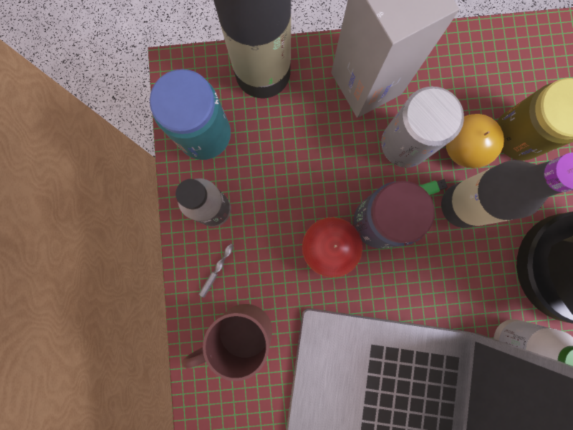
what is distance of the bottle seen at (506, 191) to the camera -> 43.3 cm.
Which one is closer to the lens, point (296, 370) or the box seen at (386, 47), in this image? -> The box seen at (386, 47).
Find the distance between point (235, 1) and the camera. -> 40.2 cm.
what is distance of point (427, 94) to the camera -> 48.2 cm.
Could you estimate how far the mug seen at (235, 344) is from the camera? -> 57.2 cm.
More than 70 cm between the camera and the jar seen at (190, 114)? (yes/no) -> No.
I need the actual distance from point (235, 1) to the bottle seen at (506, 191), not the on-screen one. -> 31.1 cm.
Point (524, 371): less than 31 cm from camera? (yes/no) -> No.
